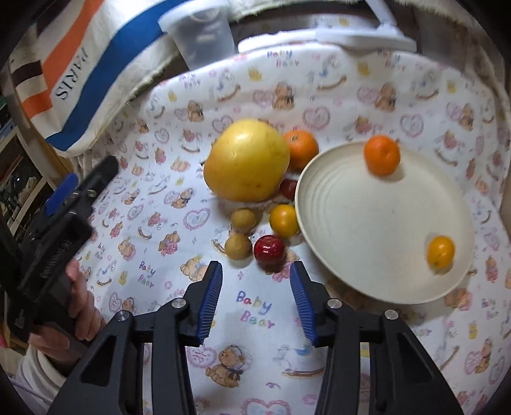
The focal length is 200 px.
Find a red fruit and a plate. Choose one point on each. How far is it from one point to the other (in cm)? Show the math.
Red fruit: at (268, 248), depth: about 15.5 cm
Plate: at (368, 226), depth: about 16.0 cm
Offset in the image plane: about 9.5 cm
Depth offset = 16.0 - 15.5 = 0.5 cm
Straight-line distance = sqrt(offset in the image plane^2 + depth offset^2) = sqrt(9.5^2 + 0.5^2) = 9.5 cm
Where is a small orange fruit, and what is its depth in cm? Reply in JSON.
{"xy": [382, 156], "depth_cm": 17.2}
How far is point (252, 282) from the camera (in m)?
0.16
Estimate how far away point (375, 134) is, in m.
0.20
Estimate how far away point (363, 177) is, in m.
0.20
